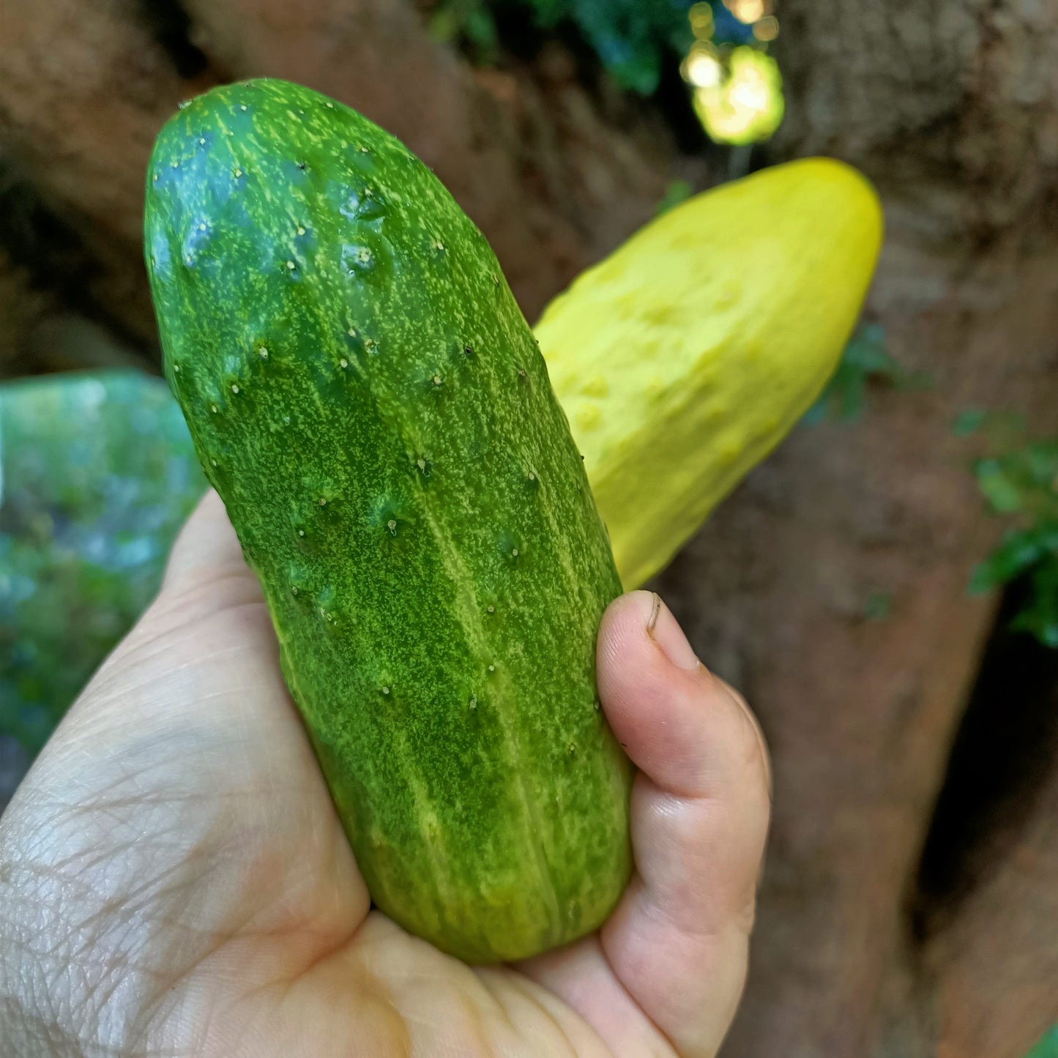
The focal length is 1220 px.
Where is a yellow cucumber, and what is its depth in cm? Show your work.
Location: (706, 345)
Edges: (599, 510), (834, 161)
Size in the image = √((834 − 599)² + (510 − 161)²) = 421 px
Real size ≈ 7.8 cm
Distance from the camera = focal length × real size / size in the image = 1220 × 7.8 / 421 = 22.6 cm
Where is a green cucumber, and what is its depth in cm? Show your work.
Location: (399, 511)
Edges: (247, 86), (545, 949)
Size in the image = √((545 − 247)² + (949 − 86)²) = 913 px
Real size ≈ 14.0 cm
Distance from the camera = focal length × real size / size in the image = 1220 × 14.0 / 913 = 18.7 cm
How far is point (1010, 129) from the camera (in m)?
0.247
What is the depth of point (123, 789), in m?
0.192
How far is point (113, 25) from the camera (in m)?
0.238
